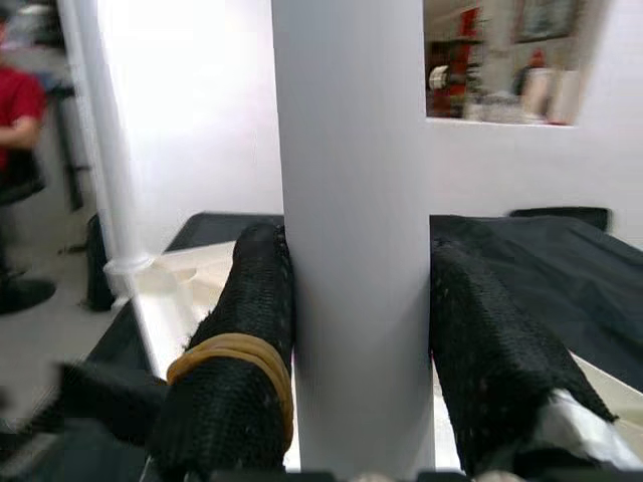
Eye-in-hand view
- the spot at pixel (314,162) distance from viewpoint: 8 centimetres
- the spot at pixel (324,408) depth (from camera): 8 centimetres
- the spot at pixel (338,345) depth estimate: 8 centimetres
